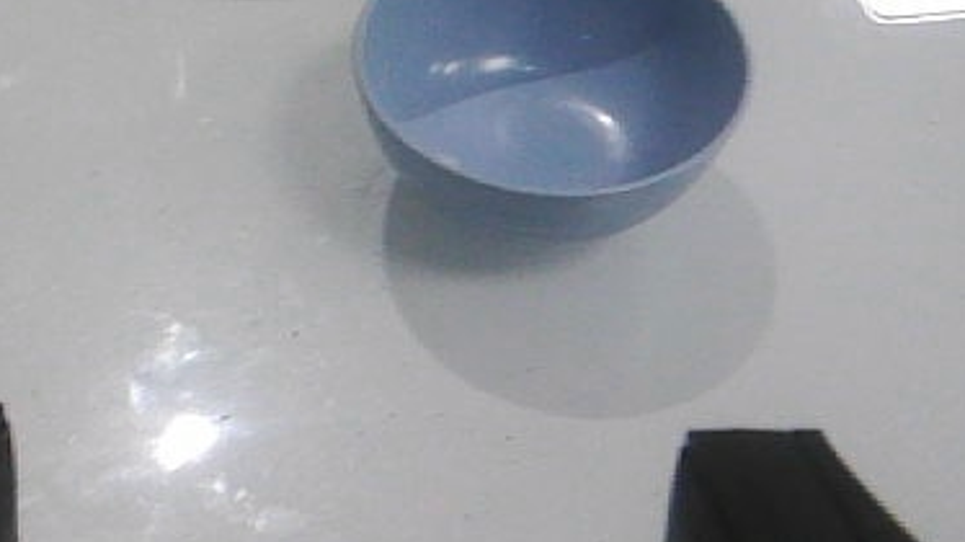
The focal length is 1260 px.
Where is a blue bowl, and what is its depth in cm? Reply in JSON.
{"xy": [548, 73], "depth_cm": 48.8}
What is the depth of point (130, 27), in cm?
52.6
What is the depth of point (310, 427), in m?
0.401
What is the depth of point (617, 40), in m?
0.482
